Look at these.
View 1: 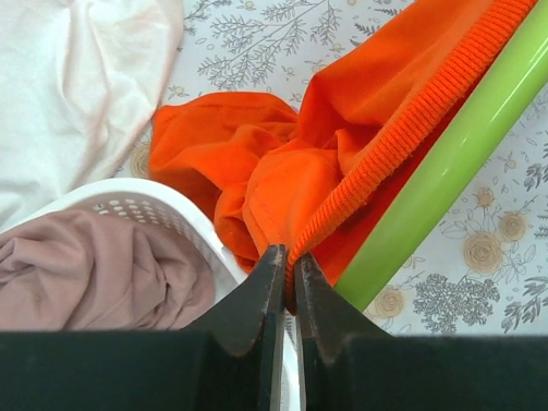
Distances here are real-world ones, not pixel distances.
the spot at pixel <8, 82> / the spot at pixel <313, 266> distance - 34.9 cm
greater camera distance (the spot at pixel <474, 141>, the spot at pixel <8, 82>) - The spot at pixel <8, 82>
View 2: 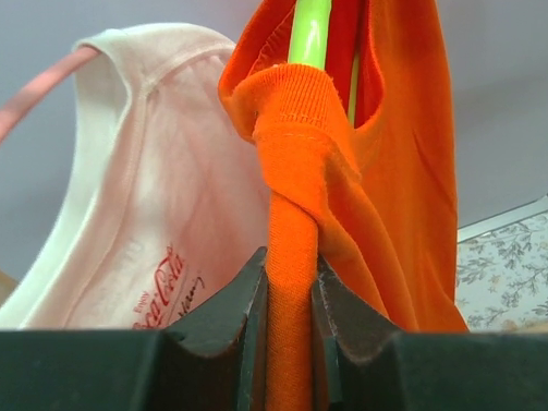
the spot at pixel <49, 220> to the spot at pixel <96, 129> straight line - 33.0 cm
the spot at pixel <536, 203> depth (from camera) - 66.4 cm
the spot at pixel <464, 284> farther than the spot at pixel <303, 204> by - 49.5 cm
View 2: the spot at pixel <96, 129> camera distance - 22.1 cm
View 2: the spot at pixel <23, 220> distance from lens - 49.0 cm
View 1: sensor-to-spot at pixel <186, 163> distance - 33.3 cm
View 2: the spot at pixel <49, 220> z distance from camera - 50.0 cm
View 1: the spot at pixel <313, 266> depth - 12.1 cm
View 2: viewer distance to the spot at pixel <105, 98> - 22.3 cm
